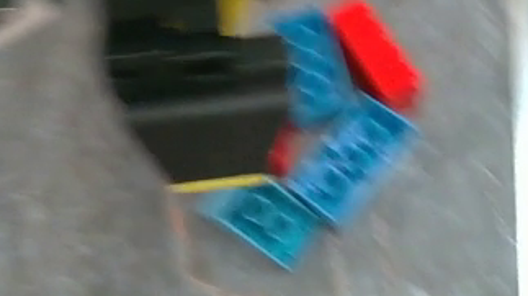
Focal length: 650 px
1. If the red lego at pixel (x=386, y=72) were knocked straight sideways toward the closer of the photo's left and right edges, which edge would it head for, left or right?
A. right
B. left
A
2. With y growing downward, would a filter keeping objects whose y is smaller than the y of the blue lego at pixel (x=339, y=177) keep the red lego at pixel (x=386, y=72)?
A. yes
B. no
A
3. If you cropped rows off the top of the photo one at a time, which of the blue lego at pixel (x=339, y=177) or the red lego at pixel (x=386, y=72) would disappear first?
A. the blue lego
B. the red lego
B
